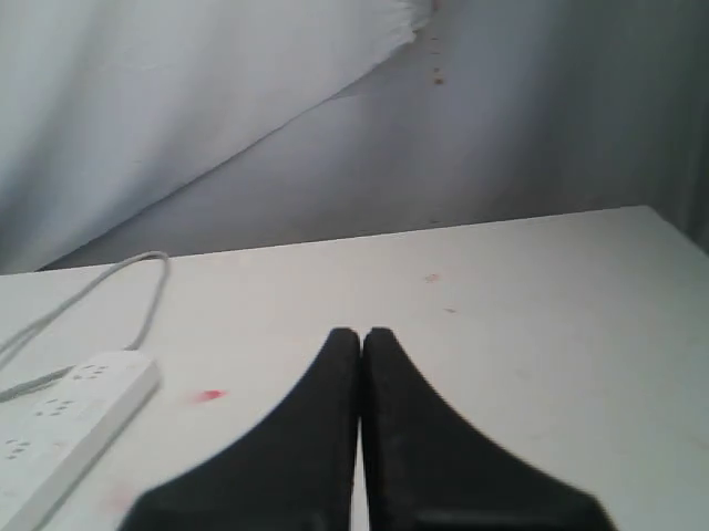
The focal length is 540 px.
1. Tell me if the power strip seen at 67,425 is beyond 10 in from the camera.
yes
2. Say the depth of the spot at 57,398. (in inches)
17.1 in
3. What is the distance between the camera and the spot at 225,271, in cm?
67.9 cm
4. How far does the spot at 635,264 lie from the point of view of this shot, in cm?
56.2 cm
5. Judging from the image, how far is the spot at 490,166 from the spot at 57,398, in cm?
74.1 cm
